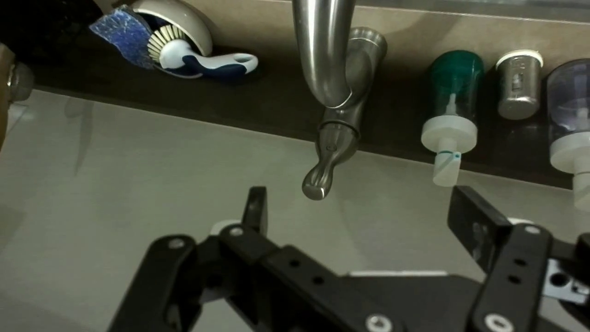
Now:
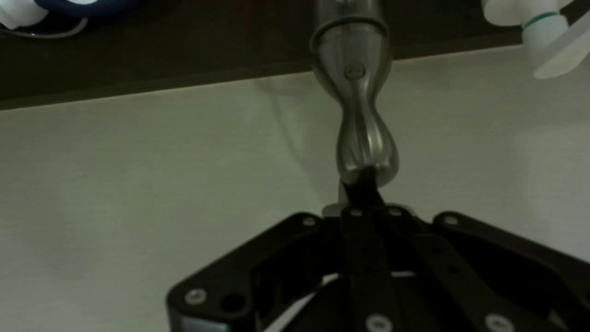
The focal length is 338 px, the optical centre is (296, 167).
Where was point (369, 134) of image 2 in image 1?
[323, 176]
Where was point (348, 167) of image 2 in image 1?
[306, 184]
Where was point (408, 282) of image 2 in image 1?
on the gripper
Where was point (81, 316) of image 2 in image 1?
[121, 251]
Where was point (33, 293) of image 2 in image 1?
[98, 225]
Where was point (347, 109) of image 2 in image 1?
[319, 163]
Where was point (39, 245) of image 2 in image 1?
[115, 196]
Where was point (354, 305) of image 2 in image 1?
on the gripper
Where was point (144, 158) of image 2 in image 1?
[202, 163]
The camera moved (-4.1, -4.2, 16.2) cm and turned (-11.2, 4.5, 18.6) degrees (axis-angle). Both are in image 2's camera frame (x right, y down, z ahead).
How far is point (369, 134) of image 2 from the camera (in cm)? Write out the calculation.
In image 1: (323, 176)
Lens distortion: small
With the camera's turn undone = (323, 176) rotated by (11.2, -4.5, -18.6) degrees = (288, 106)
Shift in x = 288 - 369 = -81 px
Pixels from centre = 288 - 296 = -8 px
Depth = (focal length * move right - pixels from centre * move ahead) / shift = (338 * (-4.1) - (-8) * 16.2) / (-81) = (-1385.8 - (-129.6)) / (-81) = -1256.2 / (-81) = 15.5 cm
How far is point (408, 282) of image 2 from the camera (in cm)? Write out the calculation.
In image 1: it moves with the camera, so can't triangulate
Estimated depth: about 9.3 cm
